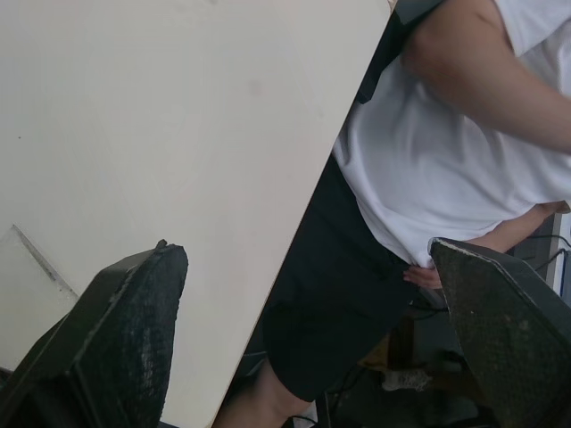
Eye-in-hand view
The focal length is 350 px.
(1) Of the spot at (327, 99) and the spot at (425, 374), which has the smaller depth?
1) the spot at (425, 374)
2) the spot at (327, 99)
Solution: 2)
(2) Taking 4 inches as the threshold, is the spot at (268, 273) beyond it from the camera?
1) No
2) Yes
Solution: 2)
(3) Kindly provide the distance between the spot at (22, 269) and the spot at (461, 68).
1) 11.3 inches
2) 6.8 inches
3) 18.5 inches
4) 4.1 inches
Solution: 3)
(4) Based on this photo, what's the distance between the spot at (268, 273) and the spot at (462, 319)?
1) 2.9 inches
2) 5.7 inches
3) 0.7 inches
4) 1.5 inches
Solution: 2)
(5) Out of the spot at (462, 319) and the spot at (261, 125), which is closer in?
1) the spot at (462, 319)
2) the spot at (261, 125)
Solution: 1)
(6) Guess how far the spot at (461, 68) is from the lens.
1) 24.6 inches
2) 16.7 inches
Solution: 2)
(7) What is the Euclidean distance between the spot at (327, 99) and the spot at (425, 374)?
1) 198.5 inches
2) 45.9 inches
3) 95.5 inches
Solution: 2)
